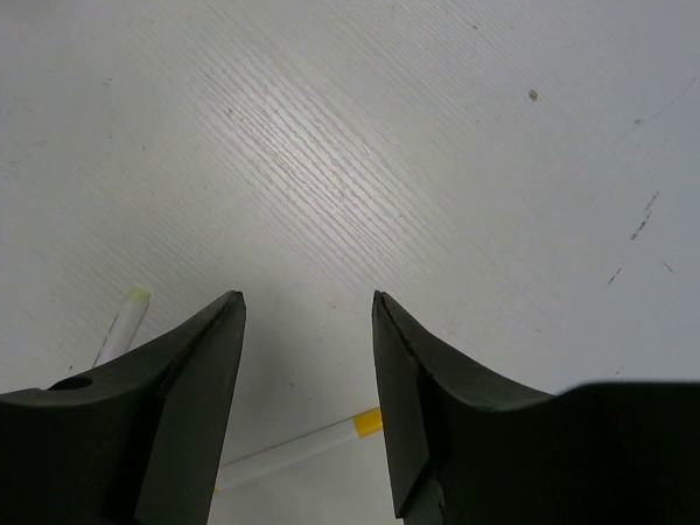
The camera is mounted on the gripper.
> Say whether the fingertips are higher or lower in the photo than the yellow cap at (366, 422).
In the photo, the fingertips appear higher than the yellow cap at (366, 422).
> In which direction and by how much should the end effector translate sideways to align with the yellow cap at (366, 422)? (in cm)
To line the gripper up with the yellow cap at (366, 422), it needs to move 3.0 centimeters to the right.
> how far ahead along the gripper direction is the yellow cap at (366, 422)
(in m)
Along the gripper's pointing direction, the yellow cap at (366, 422) lies ahead of the fingertips by 0.012 meters.
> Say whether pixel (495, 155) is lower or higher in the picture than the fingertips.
In the picture, pixel (495, 155) appears higher than the fingertips.
